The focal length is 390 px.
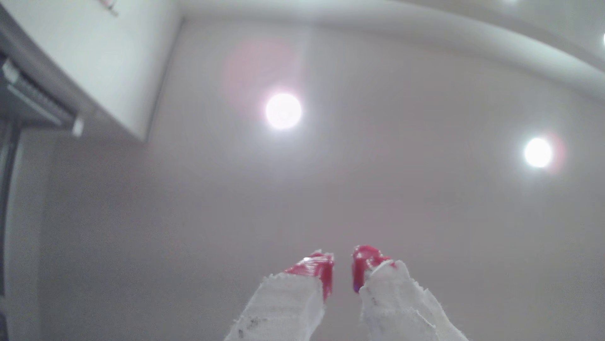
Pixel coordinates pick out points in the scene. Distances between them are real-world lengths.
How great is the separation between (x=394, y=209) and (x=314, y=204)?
132 mm

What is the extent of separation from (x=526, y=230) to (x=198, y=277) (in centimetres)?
59.9

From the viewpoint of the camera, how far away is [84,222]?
58.0 centimetres

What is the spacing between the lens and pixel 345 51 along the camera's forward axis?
2.236 feet

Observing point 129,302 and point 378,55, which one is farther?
point 378,55

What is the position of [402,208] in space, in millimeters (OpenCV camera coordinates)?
(139, 49, 632)

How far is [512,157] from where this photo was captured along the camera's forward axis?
670 millimetres

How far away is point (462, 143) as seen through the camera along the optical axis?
0.665 m

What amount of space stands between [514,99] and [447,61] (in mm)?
168

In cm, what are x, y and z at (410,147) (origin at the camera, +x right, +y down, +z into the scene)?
(15.9, -5.3, 65.5)

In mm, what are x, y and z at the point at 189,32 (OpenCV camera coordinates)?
(-247, -282, 665)

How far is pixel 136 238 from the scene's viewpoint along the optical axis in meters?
0.587

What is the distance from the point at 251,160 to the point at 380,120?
9.00 inches

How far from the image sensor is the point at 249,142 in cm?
63.4

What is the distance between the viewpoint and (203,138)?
2.063 ft

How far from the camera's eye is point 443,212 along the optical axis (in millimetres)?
637

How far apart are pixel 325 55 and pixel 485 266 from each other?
0.480 m

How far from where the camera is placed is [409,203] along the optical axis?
2.083 feet

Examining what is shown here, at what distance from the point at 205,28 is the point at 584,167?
34.08 inches
